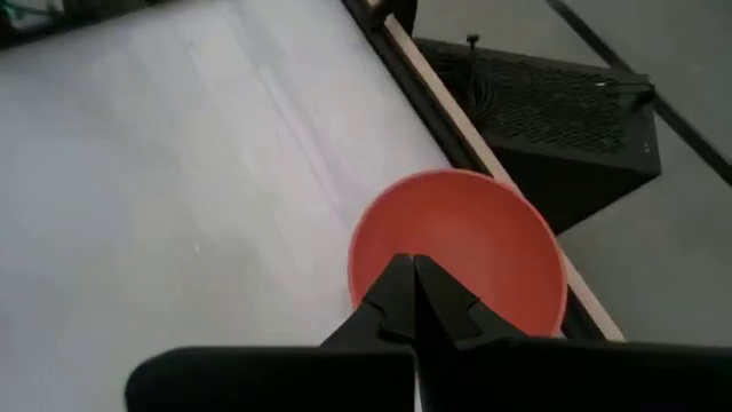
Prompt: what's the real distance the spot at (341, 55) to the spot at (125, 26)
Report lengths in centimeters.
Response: 28.6cm

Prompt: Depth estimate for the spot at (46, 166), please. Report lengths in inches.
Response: 14.8in

